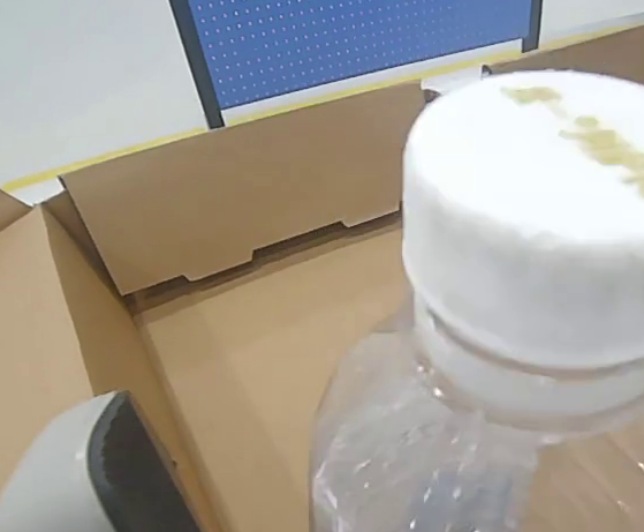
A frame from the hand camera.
**Question:** At what distance from the camera does the spot at [539, 38] appear? Give it in m. Digits only.
**Answer:** 2.67

**Question:** At what distance from the camera does the spot at [241, 47] appear? Give it in m. Digits only.
**Answer:** 2.28

**Question:** At what distance from the camera does the spot at [207, 452] appear? Give it in m. Digits only.
**Answer:** 0.24

**Question:** At what distance from the camera does the spot at [10, 291] appear? Give it in m. Digits only.
**Answer:** 0.26

**Question:** At what distance from the camera does the spot at [77, 84] appear? Give it in m. Digits only.
**Answer:** 2.15

**Question:** At what distance from the camera does the spot at [502, 9] appear? Give it in m. Digits only.
**Answer:** 2.55

**Question:** Where along the depth axis is the spot at [127, 442], counting from the camera? Give it in m. Digits only.
**Answer:** 0.11

